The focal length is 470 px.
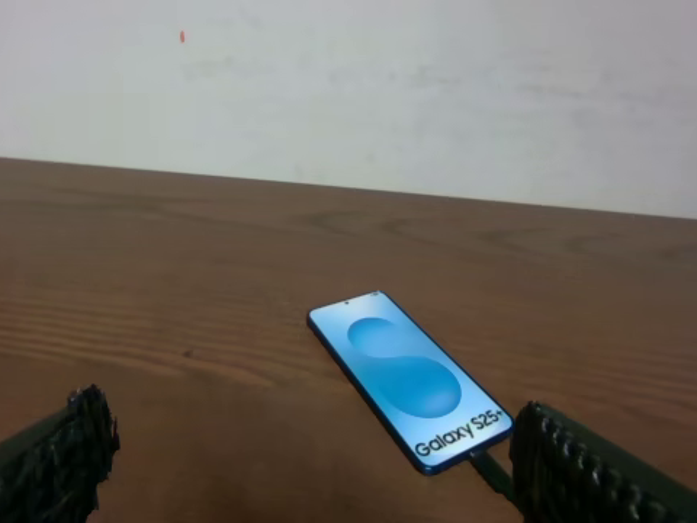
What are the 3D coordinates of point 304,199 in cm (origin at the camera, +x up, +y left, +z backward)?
(7.5, 5.5, -57.3)

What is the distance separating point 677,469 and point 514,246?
266 millimetres

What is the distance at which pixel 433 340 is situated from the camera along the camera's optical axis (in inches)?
14.41

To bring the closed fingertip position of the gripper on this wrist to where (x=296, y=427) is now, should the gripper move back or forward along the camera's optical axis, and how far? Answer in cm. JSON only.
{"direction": "forward", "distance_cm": 19.8}

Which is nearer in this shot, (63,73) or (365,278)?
(365,278)

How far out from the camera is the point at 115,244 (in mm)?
448

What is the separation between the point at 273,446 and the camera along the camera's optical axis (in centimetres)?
28.0

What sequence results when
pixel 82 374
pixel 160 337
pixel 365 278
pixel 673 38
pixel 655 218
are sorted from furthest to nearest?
pixel 655 218 → pixel 673 38 → pixel 365 278 → pixel 160 337 → pixel 82 374

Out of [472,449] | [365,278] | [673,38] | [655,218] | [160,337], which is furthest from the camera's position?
[655,218]

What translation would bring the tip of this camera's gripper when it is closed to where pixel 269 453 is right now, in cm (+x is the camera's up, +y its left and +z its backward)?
(-8.0, 3.9, -18.0)

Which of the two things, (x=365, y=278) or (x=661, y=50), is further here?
(x=661, y=50)

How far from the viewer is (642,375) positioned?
36.8 centimetres

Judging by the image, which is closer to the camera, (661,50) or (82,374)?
(82,374)

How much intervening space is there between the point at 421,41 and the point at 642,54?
24.3 centimetres

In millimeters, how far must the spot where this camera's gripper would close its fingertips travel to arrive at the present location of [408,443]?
207

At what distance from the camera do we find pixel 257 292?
0.405 metres

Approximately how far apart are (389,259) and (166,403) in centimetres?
25.6

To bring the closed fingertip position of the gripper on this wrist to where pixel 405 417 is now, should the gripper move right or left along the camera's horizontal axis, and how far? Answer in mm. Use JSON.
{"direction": "right", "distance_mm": 44}

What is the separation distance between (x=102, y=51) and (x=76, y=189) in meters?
0.166

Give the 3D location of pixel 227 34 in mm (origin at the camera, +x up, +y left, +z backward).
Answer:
(257, 138, -523)

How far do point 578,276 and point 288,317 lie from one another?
0.968 feet

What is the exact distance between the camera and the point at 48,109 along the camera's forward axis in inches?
22.36

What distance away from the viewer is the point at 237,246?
0.468 meters

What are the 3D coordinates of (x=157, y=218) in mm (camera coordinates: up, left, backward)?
(47, 208, -499)

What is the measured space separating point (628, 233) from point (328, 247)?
0.363m

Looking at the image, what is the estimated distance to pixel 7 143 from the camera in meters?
0.592

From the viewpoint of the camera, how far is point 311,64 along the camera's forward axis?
542 millimetres
